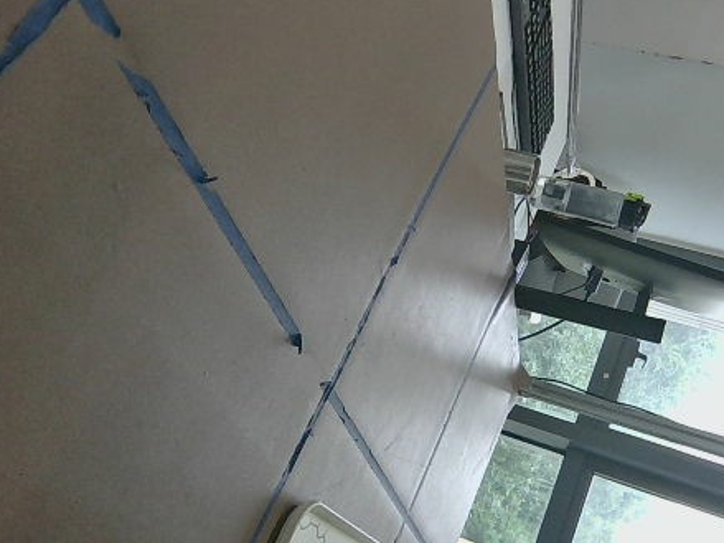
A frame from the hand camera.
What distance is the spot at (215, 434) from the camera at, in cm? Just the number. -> 49.4
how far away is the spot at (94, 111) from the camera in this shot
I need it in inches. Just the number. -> 13.4
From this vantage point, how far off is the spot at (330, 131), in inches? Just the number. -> 20.9
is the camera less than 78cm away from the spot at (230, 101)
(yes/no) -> yes
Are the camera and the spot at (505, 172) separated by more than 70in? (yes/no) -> no
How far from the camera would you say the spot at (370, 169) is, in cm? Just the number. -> 60.4
